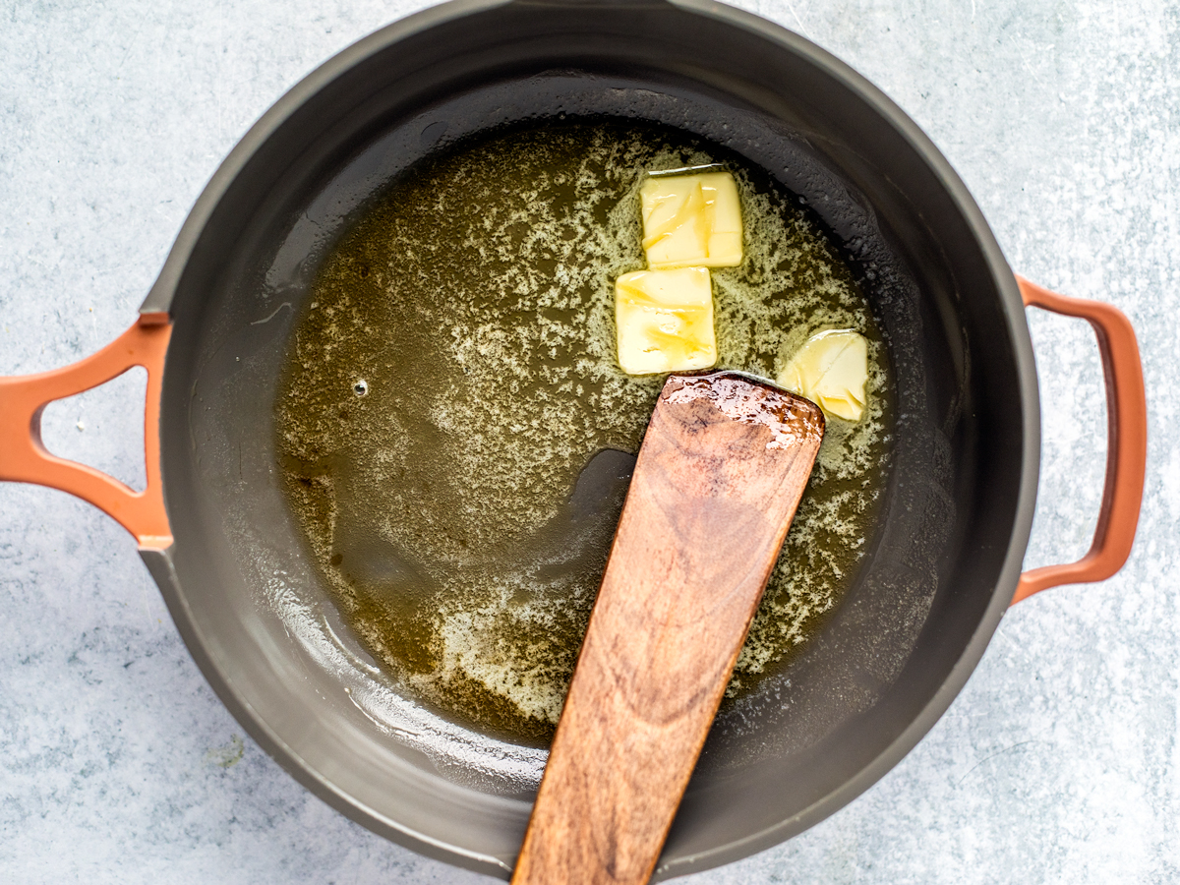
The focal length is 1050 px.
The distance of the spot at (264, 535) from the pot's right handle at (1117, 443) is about two hundred seventy millimetres.
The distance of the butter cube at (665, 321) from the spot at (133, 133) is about one hundred eighty-two millimetres.
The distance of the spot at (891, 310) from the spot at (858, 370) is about twenty-six millimetres.
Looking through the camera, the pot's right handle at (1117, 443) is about two hundred ninety-eight millimetres away.
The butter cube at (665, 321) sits three hundred thirty-eight millimetres from the camera.
